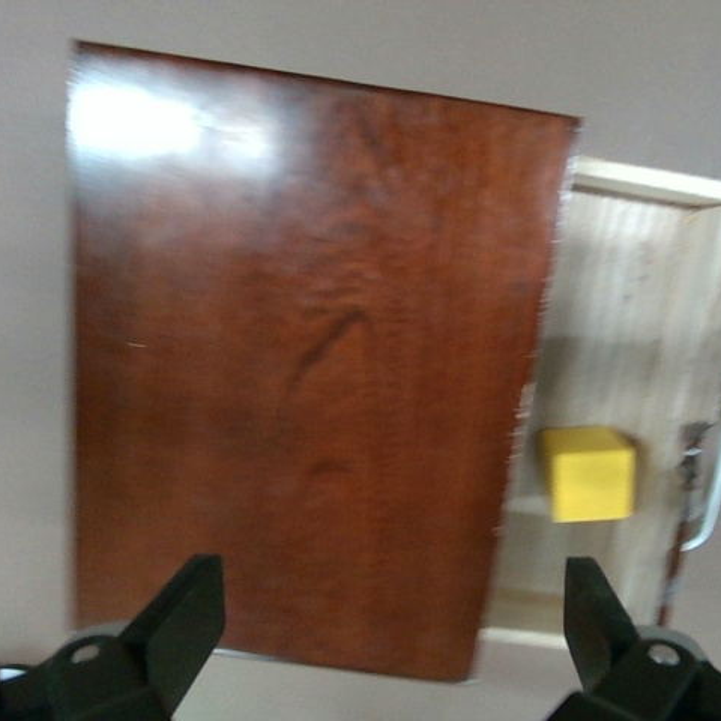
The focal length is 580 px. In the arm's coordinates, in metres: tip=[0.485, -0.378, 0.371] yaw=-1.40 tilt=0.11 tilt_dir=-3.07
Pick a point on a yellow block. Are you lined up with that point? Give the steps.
Yellow block: at (586, 461)
Spot straight below the gripper: (414, 418)
Gap right in the image ≈ 0.108 m
Gap up in the image ≈ -0.044 m
Image right, in the arm's axes = (cos(yaw), sin(yaw)) = (cos(-1.40), sin(-1.40)) = (0.170, -0.985)
Image up, in the arm's axes = (-sin(yaw), cos(yaw)) = (0.985, 0.170)
Move = gap right × image right + gap up × image up = 0.108 × (0.170, -0.985) + (-0.044) × (0.985, 0.170) = (-0.025, -0.114) m
Goal = tip + move = (0.485, -0.378) + (-0.025, -0.114) = (0.460, -0.492) m
Distance to move = √((-0.025)² + (-0.114)²) = 0.117 m
Lined up (within 0.02 m)? 0.117 ≥ 0.02, so no
